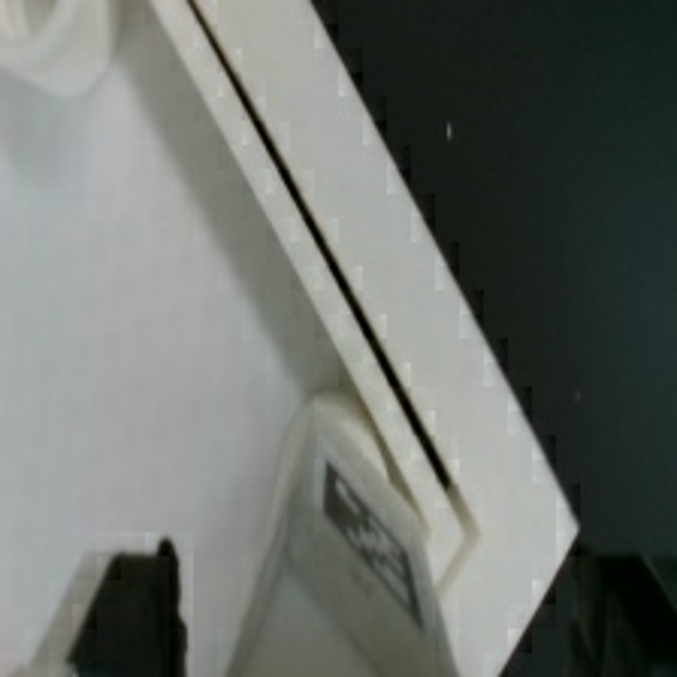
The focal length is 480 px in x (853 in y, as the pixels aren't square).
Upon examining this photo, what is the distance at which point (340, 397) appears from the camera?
0.141 metres

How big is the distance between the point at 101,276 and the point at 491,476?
11.8 cm

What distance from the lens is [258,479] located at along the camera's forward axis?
0.491ft

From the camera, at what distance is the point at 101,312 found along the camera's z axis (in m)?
0.145

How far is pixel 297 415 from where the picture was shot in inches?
5.74

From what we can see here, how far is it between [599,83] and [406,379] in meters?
0.088

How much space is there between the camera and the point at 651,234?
156 mm

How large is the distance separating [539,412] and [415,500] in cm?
5.4

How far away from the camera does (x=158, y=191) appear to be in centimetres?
14.4

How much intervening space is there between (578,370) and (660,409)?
29 mm

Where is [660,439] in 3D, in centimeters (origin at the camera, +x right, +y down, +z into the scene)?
(10.6, 2.0, 15.9)

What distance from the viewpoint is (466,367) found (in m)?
0.125

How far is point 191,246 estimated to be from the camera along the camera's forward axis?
5.74 inches

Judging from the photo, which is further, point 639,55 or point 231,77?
point 639,55

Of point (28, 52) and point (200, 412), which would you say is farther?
point (200, 412)

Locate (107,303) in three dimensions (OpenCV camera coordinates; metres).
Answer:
(-0.071, -0.005, 0.145)

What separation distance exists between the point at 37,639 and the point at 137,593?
0.102m

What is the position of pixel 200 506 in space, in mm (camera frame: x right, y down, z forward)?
(-44, 30, 149)

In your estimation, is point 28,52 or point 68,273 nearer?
point 28,52

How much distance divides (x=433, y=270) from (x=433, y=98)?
0.139ft

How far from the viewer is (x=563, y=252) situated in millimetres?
155
